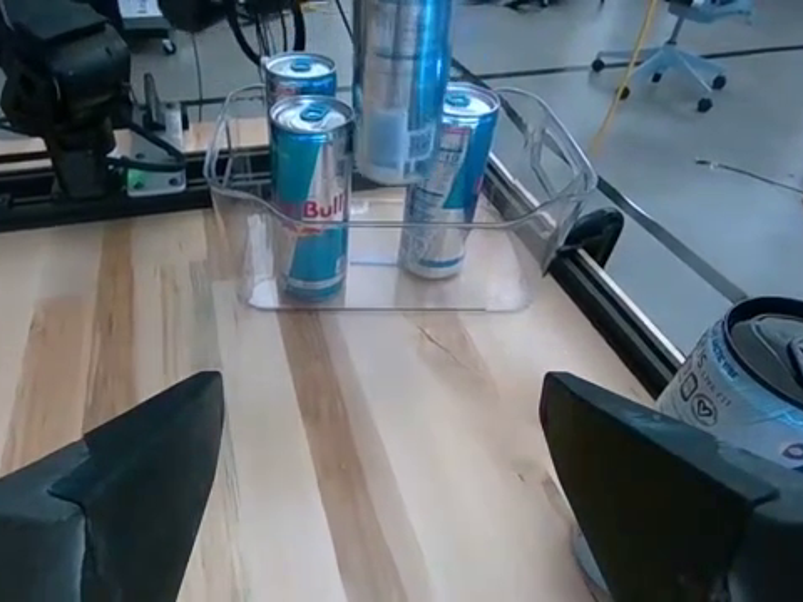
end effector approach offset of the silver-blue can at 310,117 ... 0.26m
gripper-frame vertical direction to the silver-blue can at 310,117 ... Up
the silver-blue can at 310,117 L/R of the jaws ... Left
